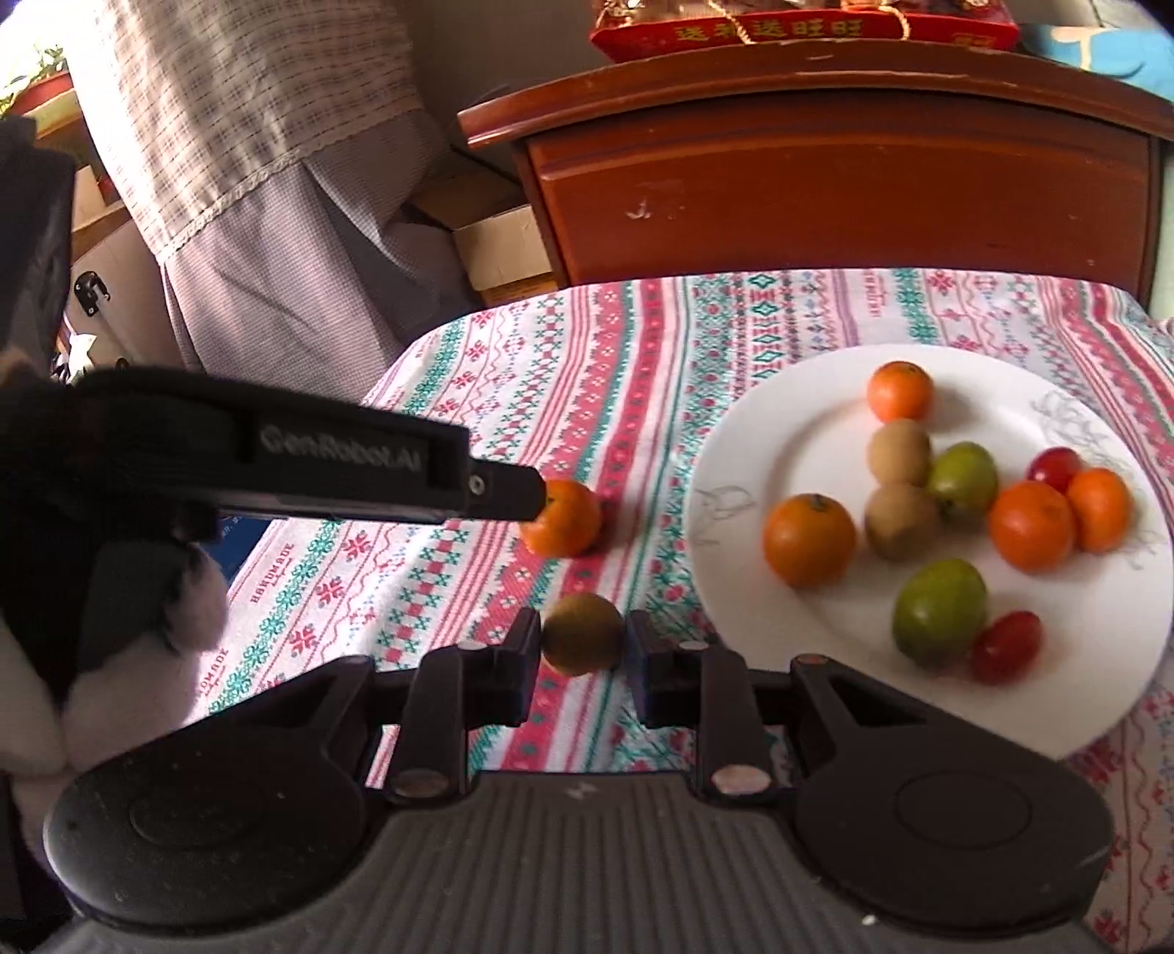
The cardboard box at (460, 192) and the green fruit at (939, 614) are 0.641 metres apart.
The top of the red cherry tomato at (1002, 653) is 0.020 metres above the table.
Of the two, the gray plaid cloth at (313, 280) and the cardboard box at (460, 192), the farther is the cardboard box.
